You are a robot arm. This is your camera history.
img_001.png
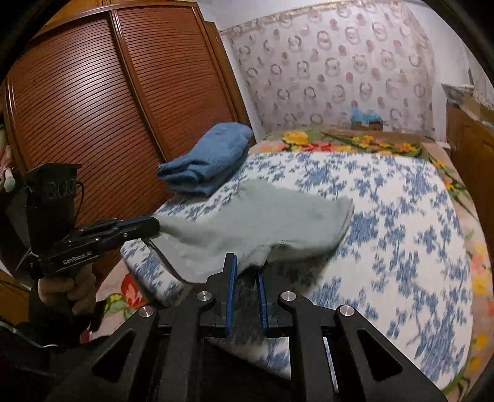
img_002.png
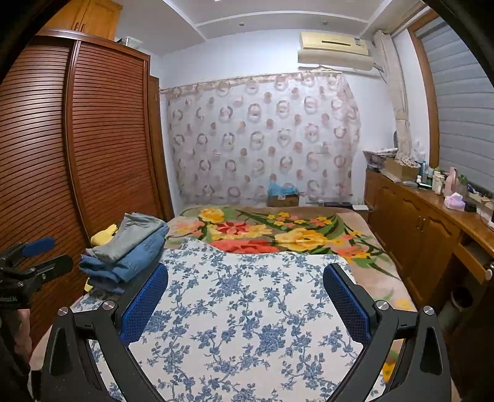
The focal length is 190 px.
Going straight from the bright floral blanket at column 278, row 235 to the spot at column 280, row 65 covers 184.6 cm.
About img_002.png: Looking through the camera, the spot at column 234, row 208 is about 155.2 cm away.
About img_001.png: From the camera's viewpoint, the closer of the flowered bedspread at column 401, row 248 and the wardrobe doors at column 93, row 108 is the flowered bedspread.
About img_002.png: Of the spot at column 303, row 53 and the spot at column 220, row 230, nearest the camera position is the spot at column 220, row 230.
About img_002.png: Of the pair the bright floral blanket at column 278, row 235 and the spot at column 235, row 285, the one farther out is the bright floral blanket at column 278, row 235.
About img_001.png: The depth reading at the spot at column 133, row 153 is 81.0 cm.
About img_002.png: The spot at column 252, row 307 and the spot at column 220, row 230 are 88.7 cm apart.
